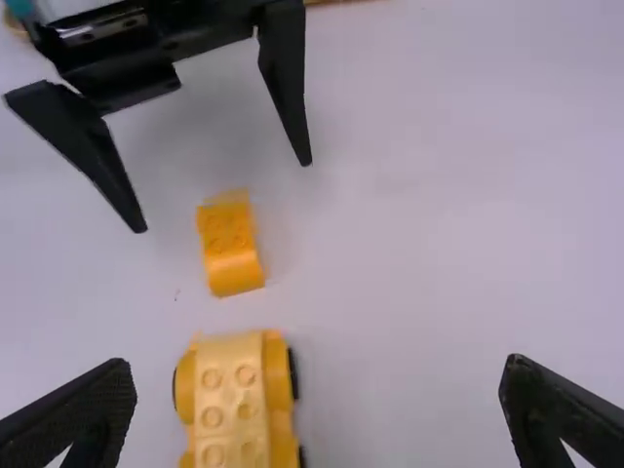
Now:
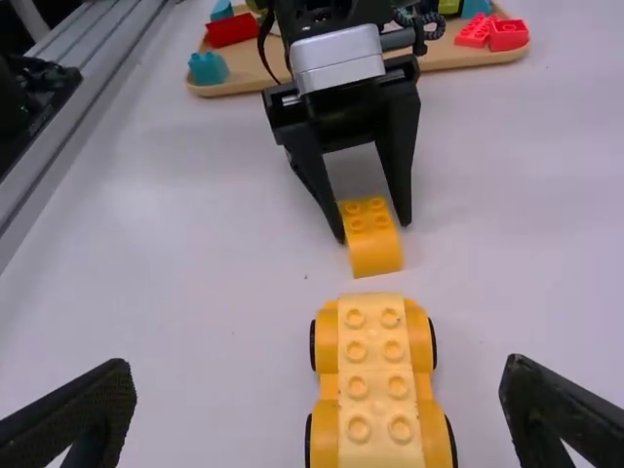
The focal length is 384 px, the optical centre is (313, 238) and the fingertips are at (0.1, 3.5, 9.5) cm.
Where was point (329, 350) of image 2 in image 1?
[189, 401]
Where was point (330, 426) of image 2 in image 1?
out of view
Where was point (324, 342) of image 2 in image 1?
[184, 393]
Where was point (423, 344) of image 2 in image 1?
[281, 381]
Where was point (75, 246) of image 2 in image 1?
out of view
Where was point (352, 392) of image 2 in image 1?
[207, 462]
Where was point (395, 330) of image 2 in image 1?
[250, 386]
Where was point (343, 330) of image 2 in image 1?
[200, 390]
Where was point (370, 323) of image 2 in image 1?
[225, 380]
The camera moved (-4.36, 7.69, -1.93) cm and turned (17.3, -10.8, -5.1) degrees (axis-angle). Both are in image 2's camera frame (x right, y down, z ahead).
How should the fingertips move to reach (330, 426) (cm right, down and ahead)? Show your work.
Match in image 1: out of view, so can't triangulate
Depth by eye ≈ 15.1 cm
Right of the camera = (x - centre x) * depth / focal length = (330 - 313) * 15.1 / 384 = 0.7 cm
Down from the camera = (y - centre y) * depth / focal length = (426 - 238) * 15.1 / 384 = 7.4 cm
From the fingertips = (right, down, depth) - fingertips = (0.7, 7.4, 15.1) - (0.1, 3.5, 9.5) = (0.6, 3.9, 5.6) cm
Is that point where the fingertips would close? no
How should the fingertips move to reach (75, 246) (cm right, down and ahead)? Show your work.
Match in image 1: out of view, so can't triangulate
Depth by eye ≈ 29.0 cm
Right of the camera ≈ -18.2 cm
Down from the camera ≈ 0.6 cm
From the fingertips = (right, down, depth) - fingertips = (-18.2, 0.6, 29.0) - (0.1, 3.5, 9.5) = (-18.3, -2.9, 19.5) cm
Is that point where the fingertips would close? no
